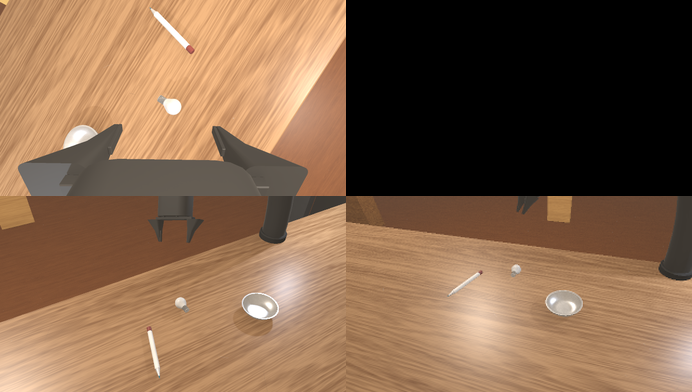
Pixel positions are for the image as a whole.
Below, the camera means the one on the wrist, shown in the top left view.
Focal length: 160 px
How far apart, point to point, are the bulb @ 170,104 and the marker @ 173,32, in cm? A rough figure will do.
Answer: Roughly 14 cm.
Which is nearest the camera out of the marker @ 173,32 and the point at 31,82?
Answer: The marker @ 173,32, it seems.
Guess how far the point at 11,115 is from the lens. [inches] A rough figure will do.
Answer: Somewhere near 16 in.
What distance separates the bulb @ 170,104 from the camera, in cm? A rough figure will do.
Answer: The camera is 28 cm from the bulb @ 170,104.
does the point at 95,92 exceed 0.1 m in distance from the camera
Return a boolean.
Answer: true
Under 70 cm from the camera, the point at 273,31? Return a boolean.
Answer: true
